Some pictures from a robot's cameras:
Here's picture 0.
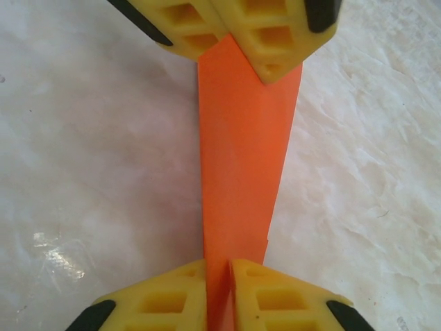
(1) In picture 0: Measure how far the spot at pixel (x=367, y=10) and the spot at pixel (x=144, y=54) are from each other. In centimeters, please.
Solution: 29.4 cm.
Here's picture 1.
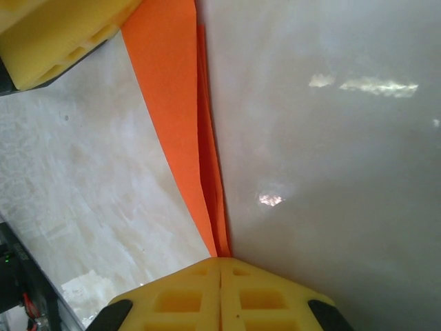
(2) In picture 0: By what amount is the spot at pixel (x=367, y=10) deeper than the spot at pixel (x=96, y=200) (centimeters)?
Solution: 20.5 cm.
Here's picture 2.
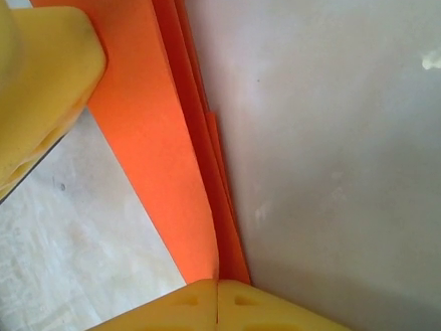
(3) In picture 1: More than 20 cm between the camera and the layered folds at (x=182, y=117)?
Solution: No.
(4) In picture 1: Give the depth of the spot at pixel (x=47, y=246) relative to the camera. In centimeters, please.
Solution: 25.1 cm.
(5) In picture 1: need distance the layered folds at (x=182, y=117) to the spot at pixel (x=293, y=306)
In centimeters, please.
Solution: 6.3 cm.
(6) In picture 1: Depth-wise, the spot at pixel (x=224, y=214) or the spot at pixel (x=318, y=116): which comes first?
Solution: The spot at pixel (x=318, y=116).
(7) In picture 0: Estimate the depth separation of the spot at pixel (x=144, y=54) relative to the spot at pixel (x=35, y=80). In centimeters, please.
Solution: 3.1 cm.
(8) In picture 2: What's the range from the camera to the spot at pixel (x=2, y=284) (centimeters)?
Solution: 30.5 cm.
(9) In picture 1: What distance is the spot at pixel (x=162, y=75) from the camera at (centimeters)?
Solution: 9.1 cm.
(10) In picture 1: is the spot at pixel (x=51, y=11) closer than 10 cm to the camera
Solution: Yes.
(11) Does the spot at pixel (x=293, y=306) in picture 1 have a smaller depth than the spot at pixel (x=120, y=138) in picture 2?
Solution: Yes.
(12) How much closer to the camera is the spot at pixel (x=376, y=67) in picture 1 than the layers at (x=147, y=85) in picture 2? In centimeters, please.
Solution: 3.5 cm.
